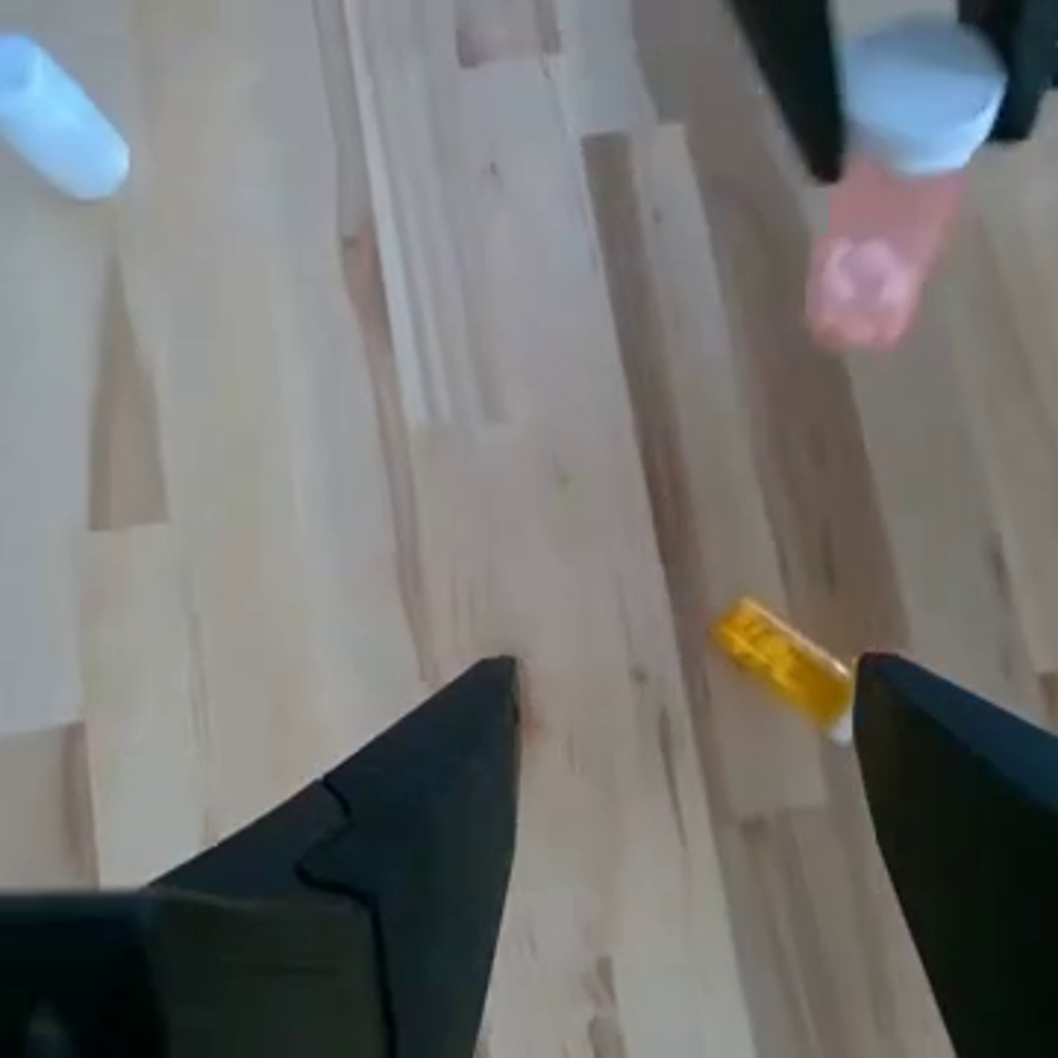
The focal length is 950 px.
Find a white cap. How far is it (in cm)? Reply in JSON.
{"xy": [22, 89], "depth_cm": 32.5}
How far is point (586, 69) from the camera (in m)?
0.399
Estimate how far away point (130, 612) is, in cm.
35.6
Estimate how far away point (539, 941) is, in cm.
34.1
